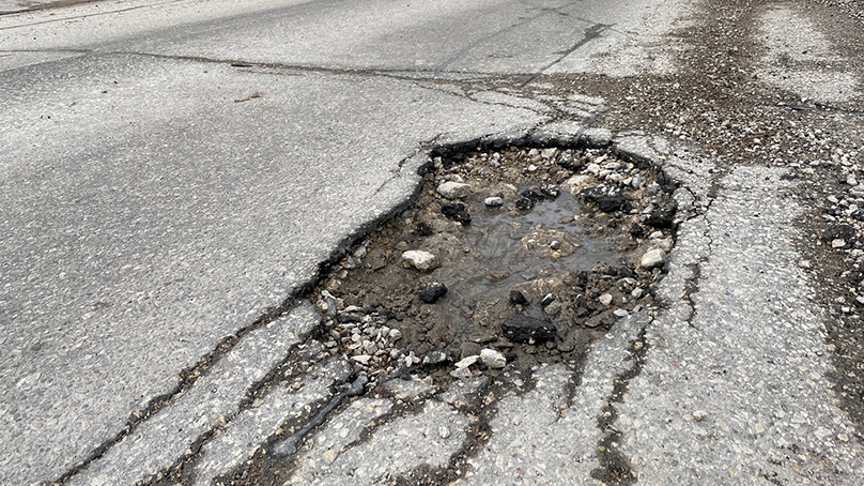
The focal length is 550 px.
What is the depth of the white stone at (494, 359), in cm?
213.7
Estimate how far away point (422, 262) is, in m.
2.78
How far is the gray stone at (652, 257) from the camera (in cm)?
262.9
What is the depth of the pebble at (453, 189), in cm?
336.5
